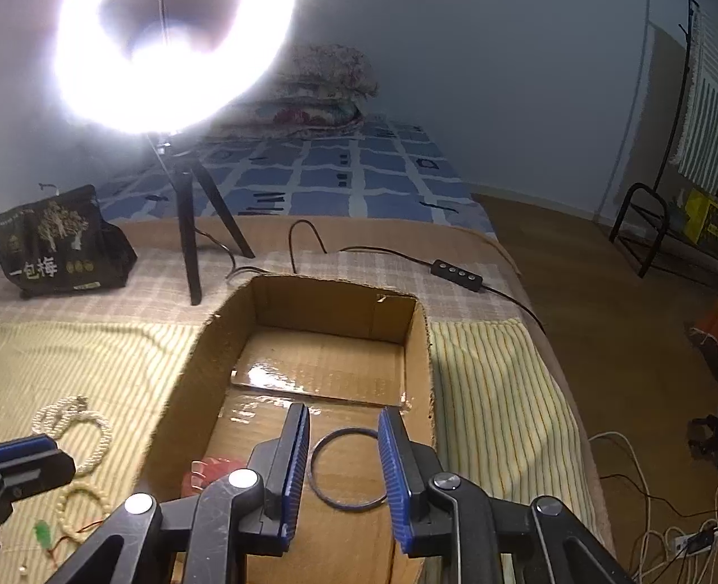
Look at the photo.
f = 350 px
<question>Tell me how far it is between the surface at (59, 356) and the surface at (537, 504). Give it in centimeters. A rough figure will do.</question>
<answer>Around 45 cm, point to point.</answer>
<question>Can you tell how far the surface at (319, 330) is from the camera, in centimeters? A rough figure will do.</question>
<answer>Around 34 cm.</answer>
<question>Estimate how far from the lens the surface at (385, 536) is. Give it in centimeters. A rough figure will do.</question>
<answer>Depth: 19 cm.</answer>
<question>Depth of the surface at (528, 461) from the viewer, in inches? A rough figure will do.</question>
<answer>It's about 10 in away.</answer>
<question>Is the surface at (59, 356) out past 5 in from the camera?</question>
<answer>yes</answer>
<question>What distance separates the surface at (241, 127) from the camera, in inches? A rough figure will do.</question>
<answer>Roughly 39 in from the viewpoint.</answer>
